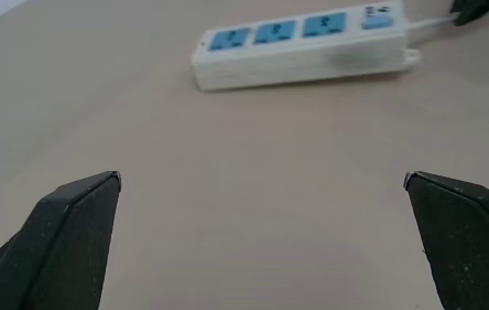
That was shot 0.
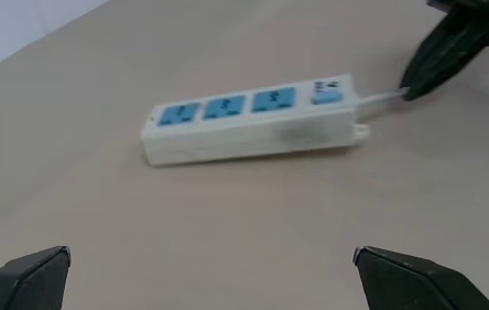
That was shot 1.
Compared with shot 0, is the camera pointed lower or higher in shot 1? higher
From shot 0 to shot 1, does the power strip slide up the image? no
